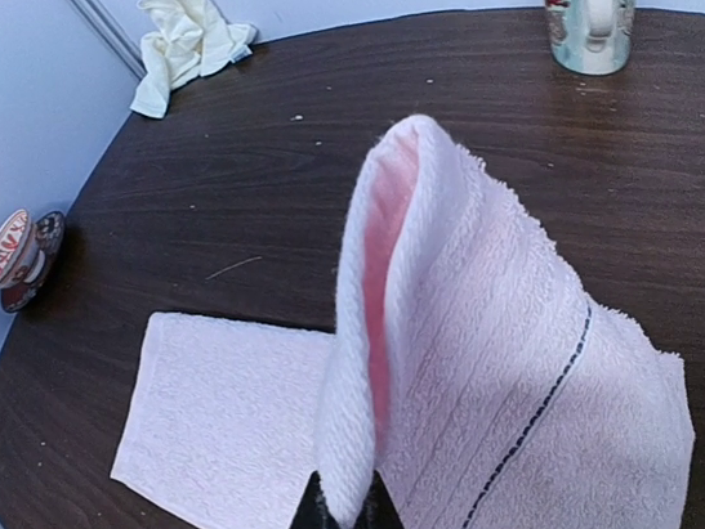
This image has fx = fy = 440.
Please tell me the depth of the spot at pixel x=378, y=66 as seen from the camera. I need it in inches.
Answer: 16.9 inches from the camera.
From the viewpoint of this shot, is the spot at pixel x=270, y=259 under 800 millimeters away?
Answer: Yep
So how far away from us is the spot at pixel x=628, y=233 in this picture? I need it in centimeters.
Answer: It's about 25.0 centimeters away.
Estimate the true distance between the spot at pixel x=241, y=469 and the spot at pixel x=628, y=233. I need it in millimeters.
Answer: My estimate is 300 millimeters.
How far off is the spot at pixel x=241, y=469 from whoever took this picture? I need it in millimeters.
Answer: About 264 millimeters from the camera.
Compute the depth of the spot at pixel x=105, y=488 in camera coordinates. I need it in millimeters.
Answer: Roughly 294 millimeters.
